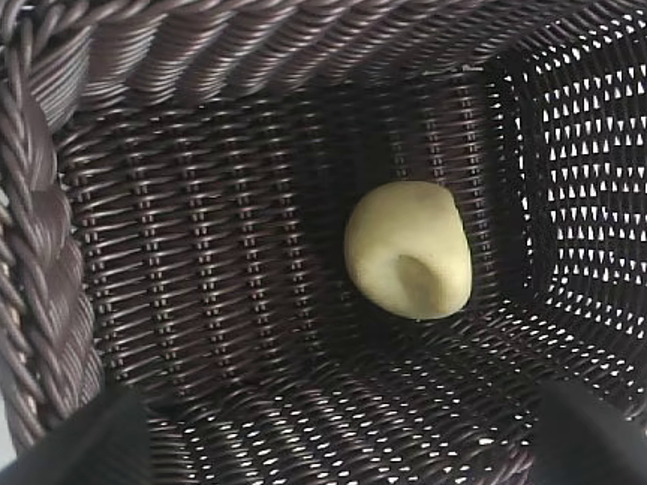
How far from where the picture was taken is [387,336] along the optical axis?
34.4cm

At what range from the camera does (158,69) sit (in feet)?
0.840

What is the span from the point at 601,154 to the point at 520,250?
64 mm

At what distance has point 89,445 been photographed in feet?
0.314

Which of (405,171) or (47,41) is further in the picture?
(405,171)

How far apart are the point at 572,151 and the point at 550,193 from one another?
2.3cm

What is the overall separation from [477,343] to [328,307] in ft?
0.227

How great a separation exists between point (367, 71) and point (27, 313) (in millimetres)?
179

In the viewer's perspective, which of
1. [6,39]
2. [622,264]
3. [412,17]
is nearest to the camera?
[6,39]

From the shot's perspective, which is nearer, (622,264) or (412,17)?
(412,17)

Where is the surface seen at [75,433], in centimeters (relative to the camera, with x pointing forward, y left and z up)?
(9.9, 3.1, -2.4)

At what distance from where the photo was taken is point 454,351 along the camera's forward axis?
337mm

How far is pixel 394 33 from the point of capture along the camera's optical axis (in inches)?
10.71

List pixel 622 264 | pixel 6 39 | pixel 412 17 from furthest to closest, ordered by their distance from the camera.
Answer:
pixel 622 264
pixel 412 17
pixel 6 39

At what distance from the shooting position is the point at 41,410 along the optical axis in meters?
0.195

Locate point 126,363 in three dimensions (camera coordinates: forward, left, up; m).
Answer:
(0.293, 0.074, -0.045)

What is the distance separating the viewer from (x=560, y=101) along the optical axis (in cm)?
34.8

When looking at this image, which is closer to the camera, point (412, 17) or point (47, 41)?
point (47, 41)

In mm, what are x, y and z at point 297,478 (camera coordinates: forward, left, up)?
(260, 9, -80)

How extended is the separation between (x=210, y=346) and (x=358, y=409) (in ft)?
0.209

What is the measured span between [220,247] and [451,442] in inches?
4.55

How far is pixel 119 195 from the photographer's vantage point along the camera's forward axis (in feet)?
0.946

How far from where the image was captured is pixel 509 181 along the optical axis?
1.217 ft
